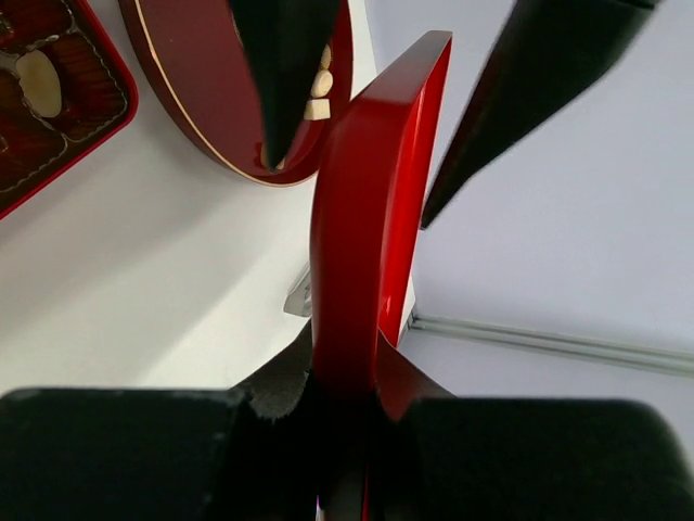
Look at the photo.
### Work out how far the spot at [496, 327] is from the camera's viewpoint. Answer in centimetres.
~86.8 cm

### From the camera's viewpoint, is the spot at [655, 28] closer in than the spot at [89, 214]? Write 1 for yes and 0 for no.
0

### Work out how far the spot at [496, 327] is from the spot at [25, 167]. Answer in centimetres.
~82.7 cm

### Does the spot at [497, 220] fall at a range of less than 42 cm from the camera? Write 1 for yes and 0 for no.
0

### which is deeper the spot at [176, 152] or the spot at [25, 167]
the spot at [176, 152]

